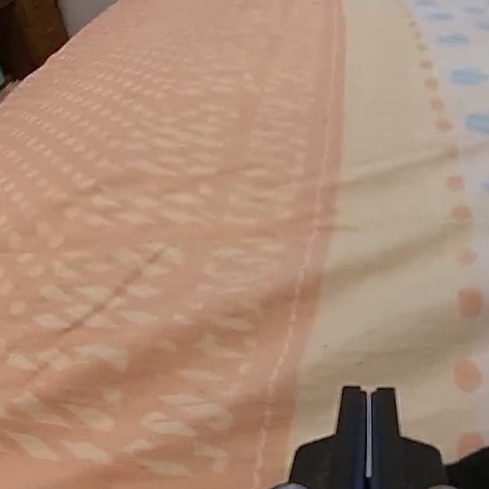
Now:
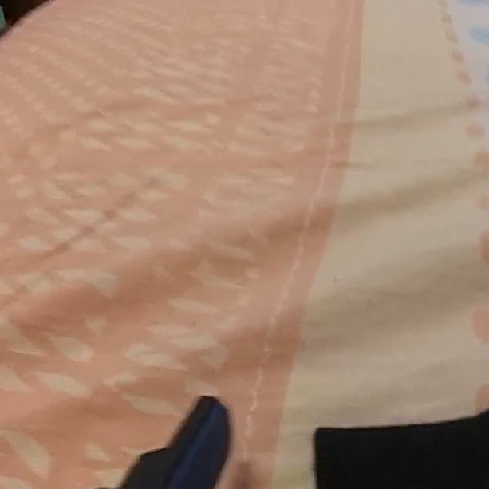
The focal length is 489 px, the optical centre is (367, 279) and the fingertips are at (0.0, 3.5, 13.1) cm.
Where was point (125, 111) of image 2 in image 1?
[123, 185]
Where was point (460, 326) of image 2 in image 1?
[442, 378]
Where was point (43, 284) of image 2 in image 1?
[62, 360]
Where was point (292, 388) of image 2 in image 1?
[291, 447]
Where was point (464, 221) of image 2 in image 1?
[445, 277]
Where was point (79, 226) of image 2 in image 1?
[90, 303]
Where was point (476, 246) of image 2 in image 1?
[455, 303]
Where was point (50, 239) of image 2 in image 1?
[65, 316]
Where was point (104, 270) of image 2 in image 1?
[116, 345]
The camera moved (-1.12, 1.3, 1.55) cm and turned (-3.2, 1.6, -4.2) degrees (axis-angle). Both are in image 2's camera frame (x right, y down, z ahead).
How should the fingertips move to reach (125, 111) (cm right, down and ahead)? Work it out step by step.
In image 1: (123, 185)
Lens distortion: too large to triangulate
Estimated depth ≈ 24.0 cm
Right of the camera ≈ -13.6 cm
Down from the camera ≈ -9.5 cm
Offset = (right, down, depth) − fingertips = (-13.6, -9.5, 24.0) − (0.0, 3.5, 13.1) = (-13.6, -13.0, 10.9) cm
Between the fingers? no
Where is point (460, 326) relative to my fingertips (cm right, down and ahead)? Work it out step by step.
In image 1: (442, 378)
Lens distortion: small
With the camera's turn undone = (442, 378) rotated by (3.2, -1.6, 4.2) degrees = (421, 354)
Disparity in x = 421 − 460 = -39 px
Pixels from centre = 421 − 367 = 54 px
Depth = (focal length × move right − pixels from centre × move ahead) ÷ disparity = (489 × (-1.12) − 54 × 1.55) ÷ (-39) = (-547.68 − 83.7) ÷ (-39) = -631.38 ÷ (-39) = 16.2 cm
Right of the camera = (x − centre x) × depth ÷ focal length = (460 − 367) × 16.2 ÷ 489 = 3.1 cm
Down from the camera = (y − centre y) × depth ÷ focal length = (326 − 279) × 16.2 ÷ 489 = 1.6 cm
Offset = (right, down, depth) − fingertips = (3.1, 1.6, 16.2) − (0.0, 3.5, 13.1) = (3.1, -1.9, 3.1) cm
Between the fingers? no
